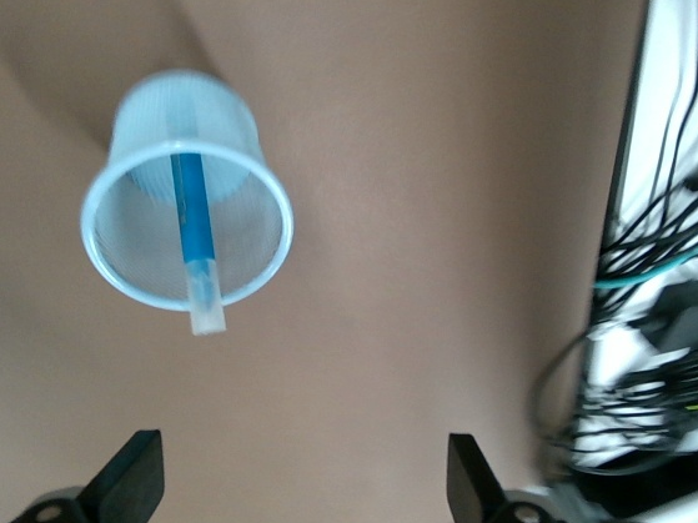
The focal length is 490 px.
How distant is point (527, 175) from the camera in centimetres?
37.5

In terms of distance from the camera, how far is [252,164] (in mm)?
204

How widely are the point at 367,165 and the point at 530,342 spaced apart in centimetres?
29.6

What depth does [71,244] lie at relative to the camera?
300 millimetres

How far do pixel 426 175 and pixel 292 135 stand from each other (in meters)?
0.103

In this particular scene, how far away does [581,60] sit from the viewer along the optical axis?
32.7cm

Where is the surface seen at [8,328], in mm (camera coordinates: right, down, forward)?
(-233, 46, 323)

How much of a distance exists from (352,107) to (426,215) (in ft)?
0.353

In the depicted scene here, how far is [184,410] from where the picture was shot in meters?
0.425

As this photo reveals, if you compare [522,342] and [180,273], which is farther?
[522,342]

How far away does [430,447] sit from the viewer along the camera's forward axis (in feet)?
1.957

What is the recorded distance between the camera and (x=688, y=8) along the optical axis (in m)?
0.326

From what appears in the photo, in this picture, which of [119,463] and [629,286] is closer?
[119,463]

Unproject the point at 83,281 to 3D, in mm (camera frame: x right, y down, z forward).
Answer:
(-178, 13, 319)

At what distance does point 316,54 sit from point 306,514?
0.562 meters

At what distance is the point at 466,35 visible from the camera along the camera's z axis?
0.965 feet

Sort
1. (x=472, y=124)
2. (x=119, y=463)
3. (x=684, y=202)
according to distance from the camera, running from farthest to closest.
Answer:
(x=684, y=202)
(x=472, y=124)
(x=119, y=463)
